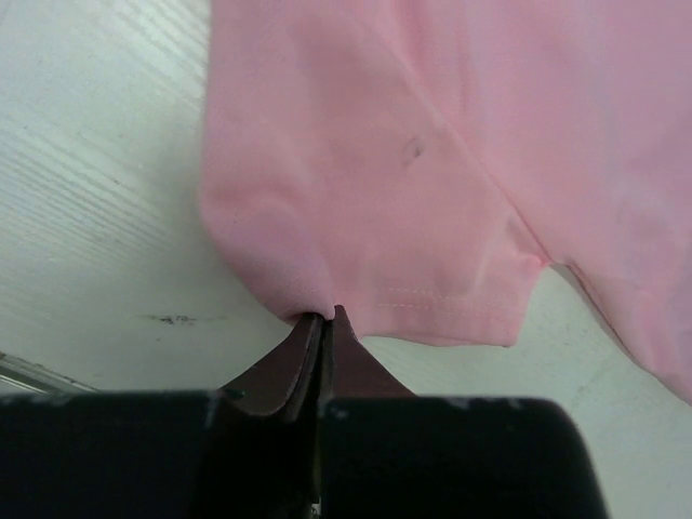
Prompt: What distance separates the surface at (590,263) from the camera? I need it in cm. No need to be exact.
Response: About 20 cm from the camera.

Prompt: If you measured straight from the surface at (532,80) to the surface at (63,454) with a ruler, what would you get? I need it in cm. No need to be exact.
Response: About 19 cm, straight-line.

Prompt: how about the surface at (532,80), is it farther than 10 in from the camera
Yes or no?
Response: No.

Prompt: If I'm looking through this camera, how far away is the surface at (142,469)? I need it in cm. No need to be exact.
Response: Its depth is about 3 cm.

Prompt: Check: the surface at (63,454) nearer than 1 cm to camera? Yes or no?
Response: No.

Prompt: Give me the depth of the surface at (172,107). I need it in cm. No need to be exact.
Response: That's 14 cm.

